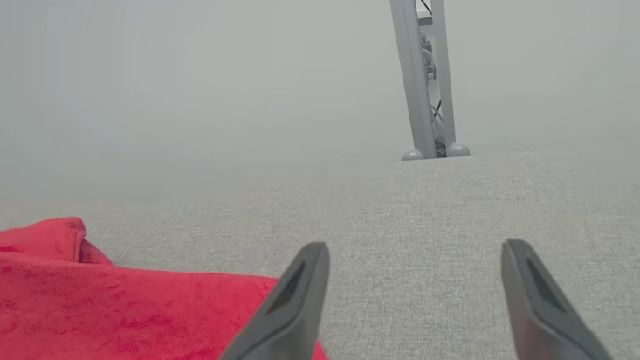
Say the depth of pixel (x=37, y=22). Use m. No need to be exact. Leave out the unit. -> 0.77
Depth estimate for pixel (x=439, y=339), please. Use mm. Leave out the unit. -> 211
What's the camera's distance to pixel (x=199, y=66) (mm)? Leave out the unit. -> 742
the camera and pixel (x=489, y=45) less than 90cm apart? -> yes
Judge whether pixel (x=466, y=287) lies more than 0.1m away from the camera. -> yes
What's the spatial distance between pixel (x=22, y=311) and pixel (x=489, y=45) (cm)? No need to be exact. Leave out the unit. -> 60
